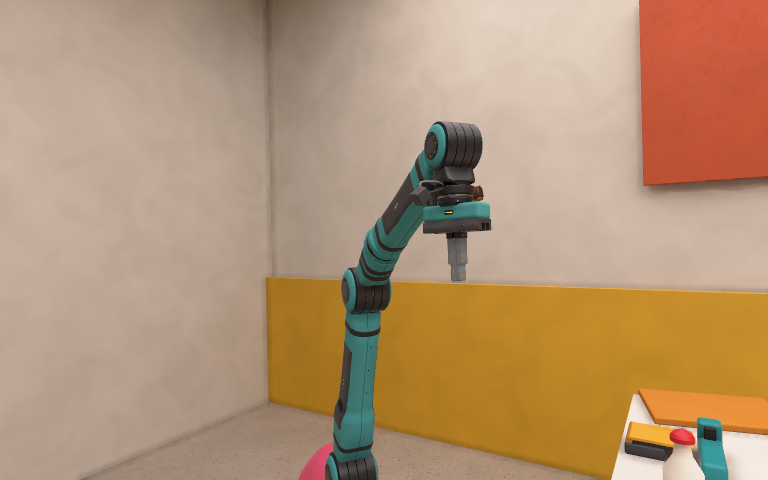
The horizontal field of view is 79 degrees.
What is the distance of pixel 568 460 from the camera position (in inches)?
104.42

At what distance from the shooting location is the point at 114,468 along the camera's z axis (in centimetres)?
281.0

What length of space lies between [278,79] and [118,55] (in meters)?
1.291

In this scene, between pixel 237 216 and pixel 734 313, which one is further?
pixel 237 216

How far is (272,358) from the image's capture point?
3892 mm

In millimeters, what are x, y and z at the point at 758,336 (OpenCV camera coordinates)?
(1768, 455, 2195)

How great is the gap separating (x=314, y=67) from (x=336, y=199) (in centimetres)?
108.6

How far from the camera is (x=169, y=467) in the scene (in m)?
2.807

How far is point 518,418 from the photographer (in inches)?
110.30

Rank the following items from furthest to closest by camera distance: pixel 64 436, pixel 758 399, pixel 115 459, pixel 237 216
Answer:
pixel 237 216 > pixel 115 459 > pixel 64 436 > pixel 758 399

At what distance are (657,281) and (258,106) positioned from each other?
3178 millimetres

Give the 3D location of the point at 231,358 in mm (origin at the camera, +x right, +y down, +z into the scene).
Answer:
(-1184, 920, 3609)

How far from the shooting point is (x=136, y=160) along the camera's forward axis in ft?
9.846

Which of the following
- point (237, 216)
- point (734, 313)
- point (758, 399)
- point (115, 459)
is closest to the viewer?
point (758, 399)

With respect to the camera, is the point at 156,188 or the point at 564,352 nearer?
the point at 564,352

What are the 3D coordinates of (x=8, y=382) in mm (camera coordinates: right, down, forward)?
(-1942, 737, 2404)

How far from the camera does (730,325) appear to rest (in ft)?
7.384

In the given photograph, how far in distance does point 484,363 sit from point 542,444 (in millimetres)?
553

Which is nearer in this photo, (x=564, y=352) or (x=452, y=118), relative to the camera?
(x=564, y=352)

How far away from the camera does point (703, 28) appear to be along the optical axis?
2.295m

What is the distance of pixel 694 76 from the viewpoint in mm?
2317

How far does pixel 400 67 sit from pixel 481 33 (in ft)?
1.996

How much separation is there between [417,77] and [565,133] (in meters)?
1.097
